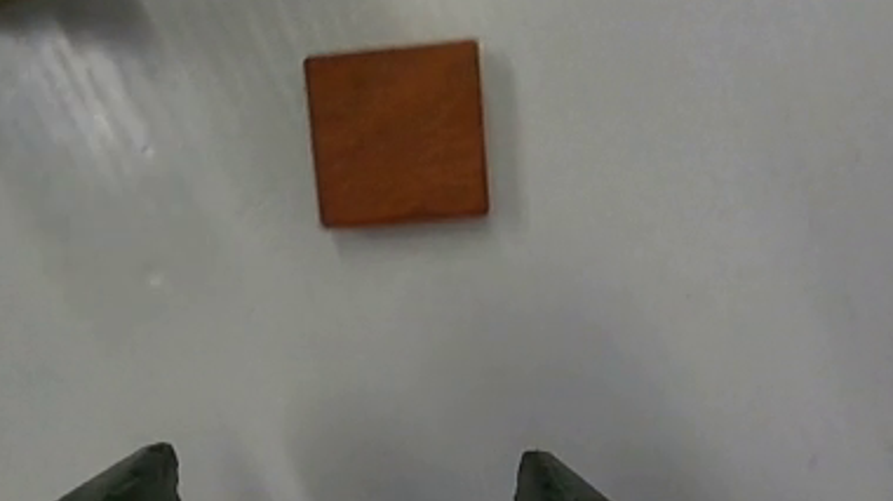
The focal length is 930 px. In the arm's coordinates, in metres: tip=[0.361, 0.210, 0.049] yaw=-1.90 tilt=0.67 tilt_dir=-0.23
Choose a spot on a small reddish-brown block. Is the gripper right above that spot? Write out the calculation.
Small reddish-brown block: at (395, 114)
Spot straight below the gripper: (365, 409)
Error right in the image ≈ 0.007 m
Error up in the image ≈ 0.056 m
Image right, in the arm's axes = (cos(yaw), sin(yaw)) = (cos(-1.90), sin(-1.90)) = (-0.323, -0.946)
Image up, in the arm's axes = (-sin(yaw), cos(yaw)) = (0.946, -0.323)
Move = error right × image right + error up × image up = 0.007 × (-0.323, -0.946) + 0.056 × (0.946, -0.323) = (0.051, -0.025) m
Target = tip + move = (0.361, 0.210) + (0.051, -0.025) = (0.412, 0.185) m
Distance to move = √(0.051² + (-0.025)²) = 0.057 m
Lined up (within 0.02 m)? 0.057 ≥ 0.02, so no
